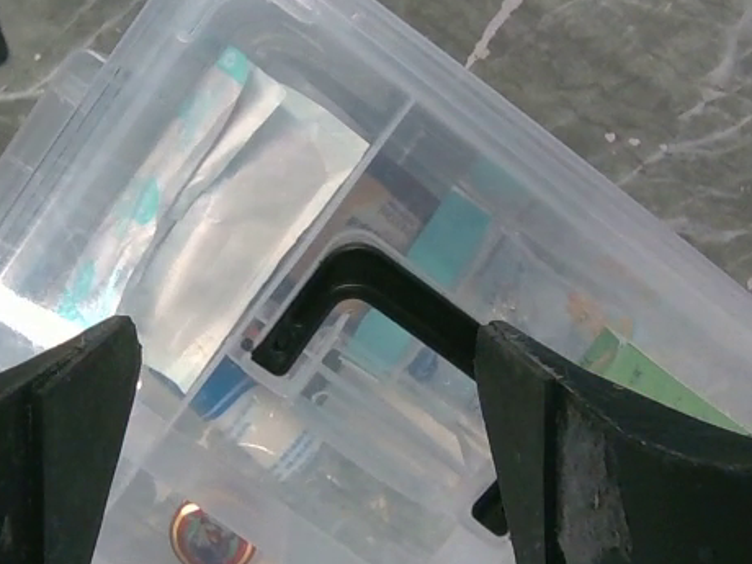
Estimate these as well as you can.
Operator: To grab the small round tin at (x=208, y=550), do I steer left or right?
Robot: I'd say left.
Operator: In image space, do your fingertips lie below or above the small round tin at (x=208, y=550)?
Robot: The fingertips appear above the small round tin at (x=208, y=550) in the image.
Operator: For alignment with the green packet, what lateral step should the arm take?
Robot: That's 73 millimetres to the right.
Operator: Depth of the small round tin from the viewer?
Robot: Roughly 186 millimetres from the viewpoint.
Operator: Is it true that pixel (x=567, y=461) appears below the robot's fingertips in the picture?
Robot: Yes.
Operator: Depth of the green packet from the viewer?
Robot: It's roughly 160 millimetres from the lens.
